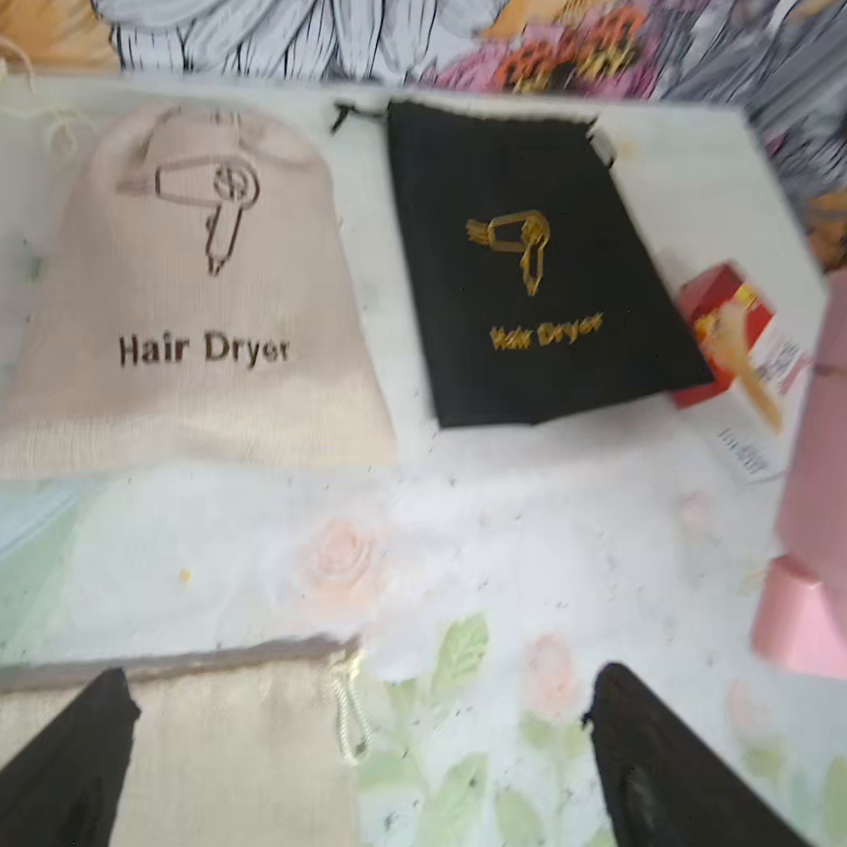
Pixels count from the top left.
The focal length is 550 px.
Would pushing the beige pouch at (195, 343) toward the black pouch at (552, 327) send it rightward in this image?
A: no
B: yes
B: yes
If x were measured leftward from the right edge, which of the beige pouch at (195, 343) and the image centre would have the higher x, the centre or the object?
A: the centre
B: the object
B: the object
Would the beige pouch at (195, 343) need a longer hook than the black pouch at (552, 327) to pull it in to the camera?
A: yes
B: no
B: no
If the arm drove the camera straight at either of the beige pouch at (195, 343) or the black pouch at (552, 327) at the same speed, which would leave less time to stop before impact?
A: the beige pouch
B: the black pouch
A: the beige pouch
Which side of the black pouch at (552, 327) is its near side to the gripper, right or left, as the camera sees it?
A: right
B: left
B: left
